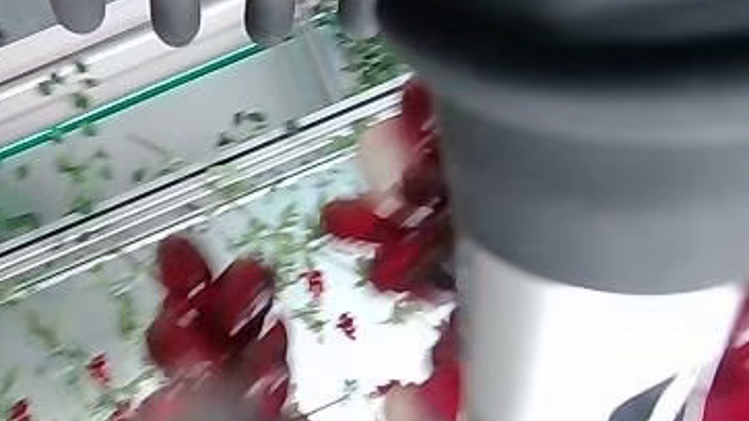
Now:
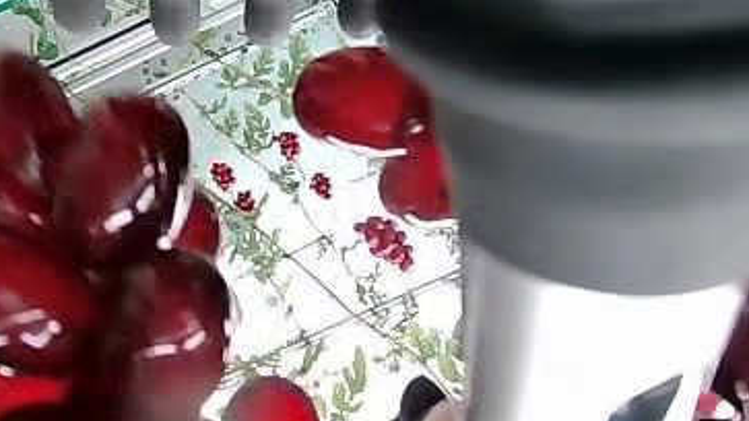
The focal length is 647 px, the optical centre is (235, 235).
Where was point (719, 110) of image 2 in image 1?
on the gripper
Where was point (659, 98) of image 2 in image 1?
on the gripper
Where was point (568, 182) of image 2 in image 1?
on the gripper
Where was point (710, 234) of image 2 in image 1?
on the gripper
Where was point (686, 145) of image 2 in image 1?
on the gripper
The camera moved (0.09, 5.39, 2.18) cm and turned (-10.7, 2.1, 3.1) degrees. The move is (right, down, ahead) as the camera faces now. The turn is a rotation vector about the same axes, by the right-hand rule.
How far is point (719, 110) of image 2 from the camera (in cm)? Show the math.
Match in image 1: it moves with the camera, so can't triangulate
Depth by eye ≈ 5.5 cm
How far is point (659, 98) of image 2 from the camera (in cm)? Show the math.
Match in image 1: it moves with the camera, so can't triangulate
Depth by eye ≈ 5.5 cm
